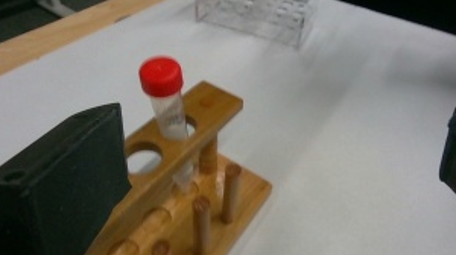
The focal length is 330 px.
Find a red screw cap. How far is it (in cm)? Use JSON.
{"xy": [161, 73], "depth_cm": 16.1}
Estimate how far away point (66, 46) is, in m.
0.399
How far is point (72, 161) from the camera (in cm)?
6.5
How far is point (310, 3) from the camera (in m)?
0.417
